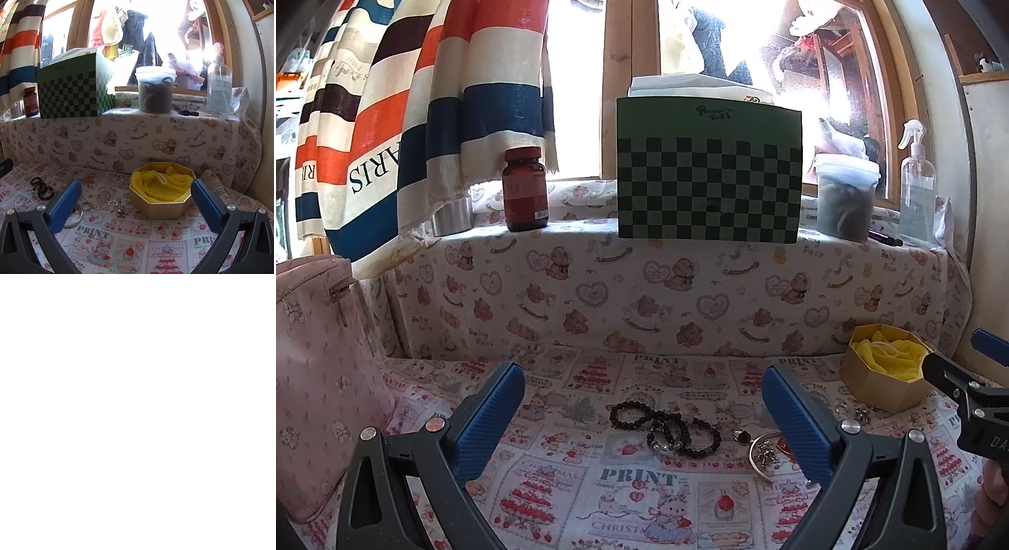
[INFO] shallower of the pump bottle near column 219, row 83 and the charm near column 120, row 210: charm
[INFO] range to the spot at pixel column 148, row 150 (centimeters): 28.8
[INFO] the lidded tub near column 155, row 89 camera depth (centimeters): 26.3
